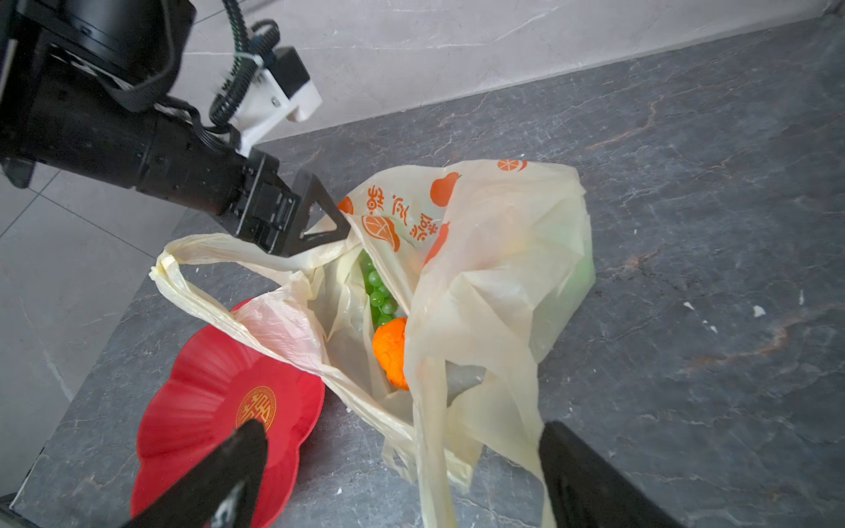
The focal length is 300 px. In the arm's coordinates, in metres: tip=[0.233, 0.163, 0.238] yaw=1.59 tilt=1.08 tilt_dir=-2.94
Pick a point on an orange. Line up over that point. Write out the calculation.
Orange: at (388, 339)
Spot straight below the gripper: (481, 455)
Offset right in the picture ≈ -0.072 m
Offset up in the picture ≈ 0.094 m
Picture right, in the arm's axes = (cos(yaw), sin(yaw)) = (cos(1.59), sin(1.59)) = (-0.019, 1.000)
Picture up, in the arm's axes = (-sin(yaw), cos(yaw)) = (-1.000, -0.019)
Move = offset right × picture right + offset up × picture up = -0.072 × (-0.019, 1.000) + 0.094 × (-1.000, -0.019) = (-0.093, -0.074) m
New position = tip + move = (0.233, 0.163) + (-0.093, -0.074) = (0.140, 0.089) m
Length of the move = √((-0.093)² + (-0.074)²) = 0.119 m
Lined up before the move (within 0.02 m)? 0.119 ≥ 0.02, so no
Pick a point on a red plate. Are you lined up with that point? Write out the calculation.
Red plate: at (227, 386)
Spot straight below the gripper: (481, 455)
Offset right in the picture ≈ -0.336 m
Offset up in the picture ≈ 0.086 m
Picture right, in the arm's axes = (cos(yaw), sin(yaw)) = (cos(1.59), sin(1.59)) = (-0.019, 1.000)
Picture up, in the arm's axes = (-sin(yaw), cos(yaw)) = (-1.000, -0.019)
Move = offset right × picture right + offset up × picture up = -0.336 × (-0.019, 1.000) + 0.086 × (-1.000, -0.019) = (-0.080, -0.338) m
New position = tip + move = (0.233, 0.163) + (-0.080, -0.338) = (0.153, -0.175) m
Length of the move = √((-0.080)² + (-0.338)²) = 0.347 m
Lined up (within 0.02 m)? 0.347 ≥ 0.02, so no
